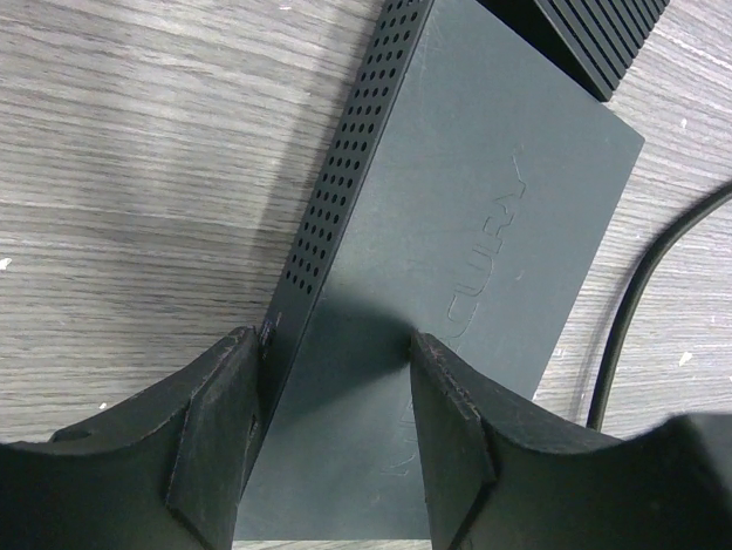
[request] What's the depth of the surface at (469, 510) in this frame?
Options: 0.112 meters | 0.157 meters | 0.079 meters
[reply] 0.079 meters
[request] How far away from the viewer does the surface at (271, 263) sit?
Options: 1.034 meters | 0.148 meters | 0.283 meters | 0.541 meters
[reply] 0.148 meters
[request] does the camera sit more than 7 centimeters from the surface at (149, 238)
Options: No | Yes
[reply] Yes
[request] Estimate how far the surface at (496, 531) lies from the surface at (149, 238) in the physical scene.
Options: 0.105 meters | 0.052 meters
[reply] 0.105 meters
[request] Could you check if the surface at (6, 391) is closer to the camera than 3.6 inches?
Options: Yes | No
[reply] No
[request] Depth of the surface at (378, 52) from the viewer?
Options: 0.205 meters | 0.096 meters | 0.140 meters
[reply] 0.140 meters
